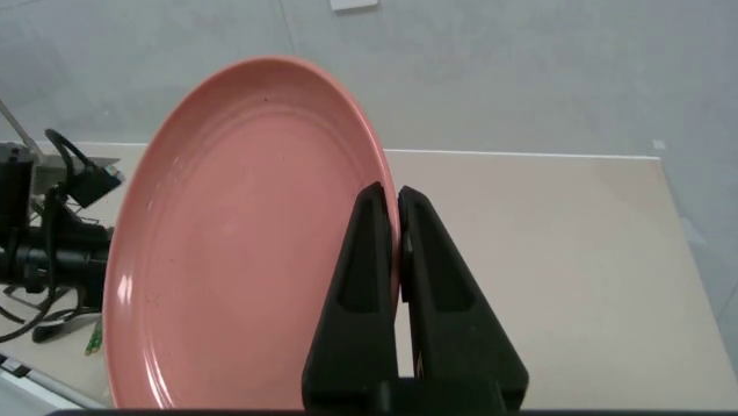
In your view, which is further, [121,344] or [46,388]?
[46,388]

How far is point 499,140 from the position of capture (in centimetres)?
66.7

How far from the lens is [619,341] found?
363 mm

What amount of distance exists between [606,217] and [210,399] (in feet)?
1.680

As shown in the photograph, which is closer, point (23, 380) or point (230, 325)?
point (230, 325)

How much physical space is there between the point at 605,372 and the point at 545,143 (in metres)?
0.399

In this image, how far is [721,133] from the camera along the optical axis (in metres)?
0.532

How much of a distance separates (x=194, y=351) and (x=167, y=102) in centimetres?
93.7

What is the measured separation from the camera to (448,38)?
59.6 centimetres

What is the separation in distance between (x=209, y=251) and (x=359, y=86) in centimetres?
59.3

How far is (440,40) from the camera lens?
601 millimetres

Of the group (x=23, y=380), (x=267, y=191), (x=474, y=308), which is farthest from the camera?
(x=23, y=380)

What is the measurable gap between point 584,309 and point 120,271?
0.414 metres

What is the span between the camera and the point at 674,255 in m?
0.430

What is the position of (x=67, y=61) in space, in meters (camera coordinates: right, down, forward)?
(-0.778, -0.379, 0.962)

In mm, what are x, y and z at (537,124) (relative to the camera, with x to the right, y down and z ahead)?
(276, -136, 624)

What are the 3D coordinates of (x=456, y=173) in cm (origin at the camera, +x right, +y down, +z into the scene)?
(14.7, -5.8, 64.8)

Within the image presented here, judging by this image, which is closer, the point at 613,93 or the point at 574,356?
the point at 574,356

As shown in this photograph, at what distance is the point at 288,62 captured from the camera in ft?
0.467

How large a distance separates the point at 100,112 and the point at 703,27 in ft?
4.355

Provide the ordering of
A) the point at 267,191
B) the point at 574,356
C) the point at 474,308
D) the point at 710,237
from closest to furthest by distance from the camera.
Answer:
the point at 474,308 → the point at 267,191 → the point at 574,356 → the point at 710,237

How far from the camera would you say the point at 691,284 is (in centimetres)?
39.6

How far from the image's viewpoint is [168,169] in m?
0.180
